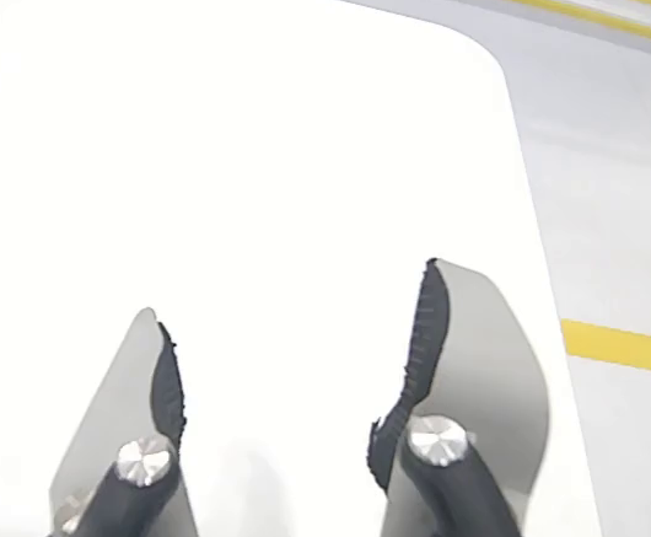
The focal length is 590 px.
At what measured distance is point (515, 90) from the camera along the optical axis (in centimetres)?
184.0

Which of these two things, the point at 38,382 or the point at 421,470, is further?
the point at 38,382

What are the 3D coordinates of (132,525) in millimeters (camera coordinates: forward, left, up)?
(73, 25, -34)

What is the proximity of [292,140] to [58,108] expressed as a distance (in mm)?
125

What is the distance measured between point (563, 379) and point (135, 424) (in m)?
0.23

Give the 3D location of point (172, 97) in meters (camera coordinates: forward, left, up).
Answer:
(0.333, 0.085, 0.095)

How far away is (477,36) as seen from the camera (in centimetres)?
199.8

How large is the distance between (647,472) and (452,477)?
1.25 meters

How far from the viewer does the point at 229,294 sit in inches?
10.21

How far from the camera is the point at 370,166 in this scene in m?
0.33

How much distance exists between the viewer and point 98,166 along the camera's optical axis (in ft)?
0.95

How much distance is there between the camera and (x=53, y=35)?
345 mm

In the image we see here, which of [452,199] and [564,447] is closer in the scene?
[564,447]

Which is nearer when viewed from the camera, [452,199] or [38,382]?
[38,382]

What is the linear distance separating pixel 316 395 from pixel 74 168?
162mm

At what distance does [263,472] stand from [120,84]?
0.761ft

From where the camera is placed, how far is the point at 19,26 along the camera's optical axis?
1.127 ft

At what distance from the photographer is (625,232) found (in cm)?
153.6

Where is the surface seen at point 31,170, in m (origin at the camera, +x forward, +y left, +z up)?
(0.278, 0.141, 0.047)

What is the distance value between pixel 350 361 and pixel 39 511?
13.3 cm

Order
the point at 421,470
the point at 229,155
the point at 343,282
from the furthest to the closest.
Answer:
1. the point at 229,155
2. the point at 343,282
3. the point at 421,470

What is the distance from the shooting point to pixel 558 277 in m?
1.39

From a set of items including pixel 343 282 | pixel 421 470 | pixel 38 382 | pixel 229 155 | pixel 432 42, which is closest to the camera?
pixel 421 470
